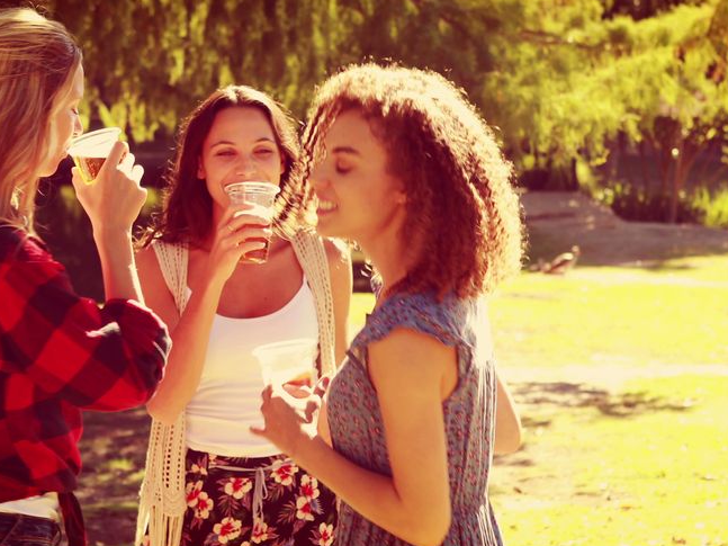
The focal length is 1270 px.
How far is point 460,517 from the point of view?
2.25m

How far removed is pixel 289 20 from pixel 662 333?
6363mm

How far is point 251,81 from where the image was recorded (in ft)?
30.1

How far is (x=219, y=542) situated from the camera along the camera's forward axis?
3.11m

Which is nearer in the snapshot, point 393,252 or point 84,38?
point 393,252

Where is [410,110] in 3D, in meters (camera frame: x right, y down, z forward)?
(0.08, -0.28, 2.16)

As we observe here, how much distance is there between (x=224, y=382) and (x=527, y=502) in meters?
4.69

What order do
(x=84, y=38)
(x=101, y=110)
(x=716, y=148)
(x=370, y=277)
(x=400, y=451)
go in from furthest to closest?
1. (x=716, y=148)
2. (x=101, y=110)
3. (x=84, y=38)
4. (x=370, y=277)
5. (x=400, y=451)

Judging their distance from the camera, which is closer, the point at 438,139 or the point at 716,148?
the point at 438,139

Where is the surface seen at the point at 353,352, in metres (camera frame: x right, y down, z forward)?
(-0.02, 0.13, 2.14)

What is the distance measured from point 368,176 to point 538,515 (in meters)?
5.41

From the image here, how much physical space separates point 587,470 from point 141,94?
444cm

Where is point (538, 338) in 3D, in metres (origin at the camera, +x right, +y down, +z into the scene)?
(1.83, 0.69, 13.39)

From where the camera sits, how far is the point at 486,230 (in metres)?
2.19

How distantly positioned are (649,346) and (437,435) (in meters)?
11.3

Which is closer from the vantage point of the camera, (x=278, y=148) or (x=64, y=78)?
(x=64, y=78)

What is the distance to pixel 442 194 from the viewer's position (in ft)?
7.08

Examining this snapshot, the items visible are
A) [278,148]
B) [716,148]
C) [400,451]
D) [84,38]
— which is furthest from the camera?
[716,148]

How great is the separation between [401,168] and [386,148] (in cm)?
4

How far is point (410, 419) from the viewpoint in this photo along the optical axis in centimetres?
204

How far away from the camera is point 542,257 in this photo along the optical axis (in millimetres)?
21136

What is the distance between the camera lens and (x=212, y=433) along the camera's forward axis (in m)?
3.20

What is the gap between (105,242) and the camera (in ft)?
8.03
